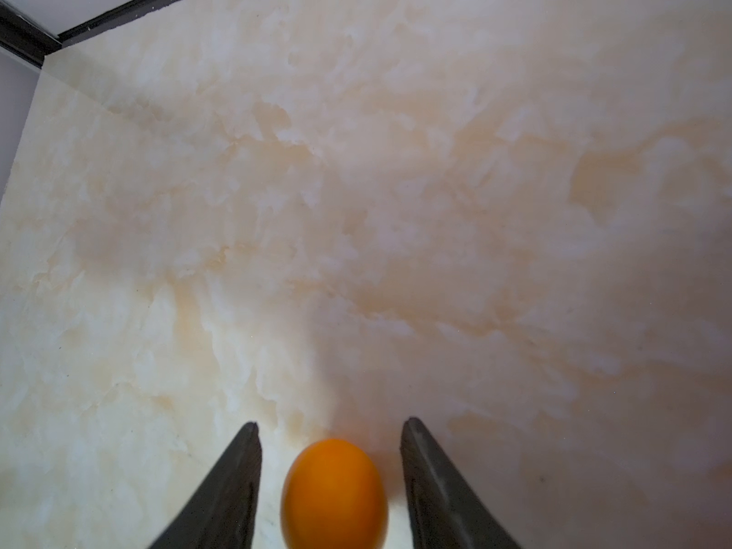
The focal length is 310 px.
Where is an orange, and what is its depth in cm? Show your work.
Pixel: (335, 506)
Opposite edges: (282, 494), (384, 494)
Size in the image = 384 - 282 = 102 px
Physical size ≈ 3.0 cm
Depth = focal length × physical size / size in the image = 310 × 3.0 / 102 = 9.1 cm
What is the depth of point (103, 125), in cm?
24.3
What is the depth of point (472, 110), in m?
0.110
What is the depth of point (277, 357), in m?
0.131
